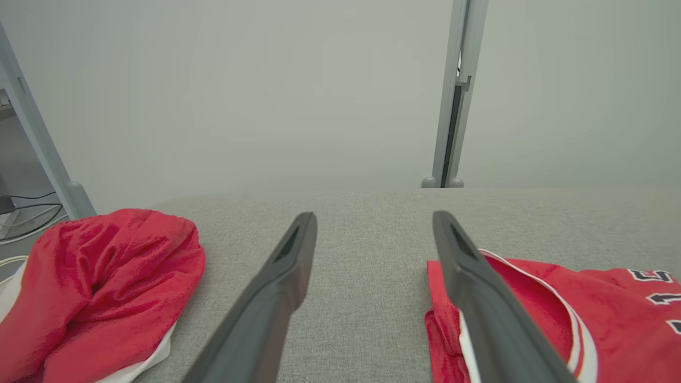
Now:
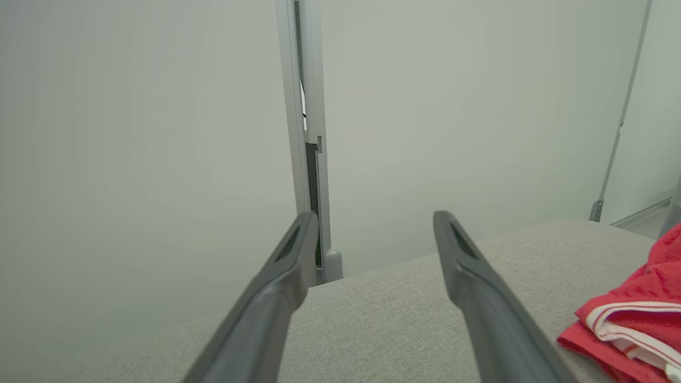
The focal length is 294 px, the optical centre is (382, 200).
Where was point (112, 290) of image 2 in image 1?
[306, 173]
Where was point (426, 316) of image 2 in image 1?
[543, 212]
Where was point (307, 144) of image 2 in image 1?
[457, 87]
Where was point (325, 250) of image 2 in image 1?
[451, 176]
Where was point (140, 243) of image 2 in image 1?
[329, 143]
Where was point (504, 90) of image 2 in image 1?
[670, 47]
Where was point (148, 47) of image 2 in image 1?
out of view
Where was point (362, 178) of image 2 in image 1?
[498, 119]
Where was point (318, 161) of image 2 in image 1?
[463, 97]
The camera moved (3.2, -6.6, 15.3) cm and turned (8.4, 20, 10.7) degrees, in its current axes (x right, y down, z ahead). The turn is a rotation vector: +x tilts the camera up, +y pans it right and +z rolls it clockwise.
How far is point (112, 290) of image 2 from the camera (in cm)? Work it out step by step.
In image 1: (306, 173)
Lens distortion: too large to triangulate
Estimated depth ≈ 50.7 cm
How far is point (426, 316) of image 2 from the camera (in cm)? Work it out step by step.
In image 1: (543, 212)
Lens distortion: small
Without the rotation = (543, 212) rotated by (-8.4, -20, -10.7) degrees = (432, 234)
Disparity in y = 234 - 316 = -82 px
Pixels from centre = 234 - 200 = 34 px
Depth = (focal length · move down - pixels from centre · move ahead) / disparity = (294 · (-6.6) - 34 · 15.3) / (-82) = (-1940.4 - 520.2) / (-82) = -2460.6 / (-82) = 30.0 cm
